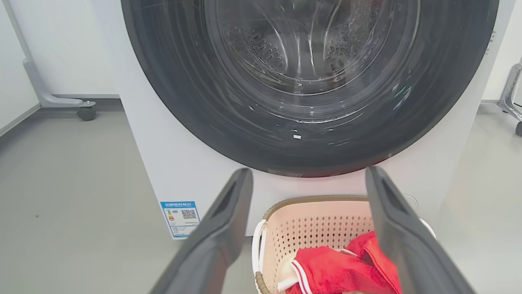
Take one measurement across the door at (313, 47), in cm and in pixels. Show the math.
Actual size: about 43.8 cm
Edge pixels: (133, 47), (486, 47)
Size in the image = 486 - 133 = 353 px
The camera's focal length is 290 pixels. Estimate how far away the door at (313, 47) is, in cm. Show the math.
Distance from the camera = focal length * actual size / size in the image = 290 * 43.8 / 353 = 36.0 cm
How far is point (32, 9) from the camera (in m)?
0.802
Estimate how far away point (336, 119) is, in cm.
44.6
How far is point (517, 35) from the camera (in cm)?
99.3
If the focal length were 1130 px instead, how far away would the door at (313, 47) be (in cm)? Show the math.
Distance from the camera = focal length * actual size / size in the image = 1130 * 43.8 / 353 = 140.2 cm
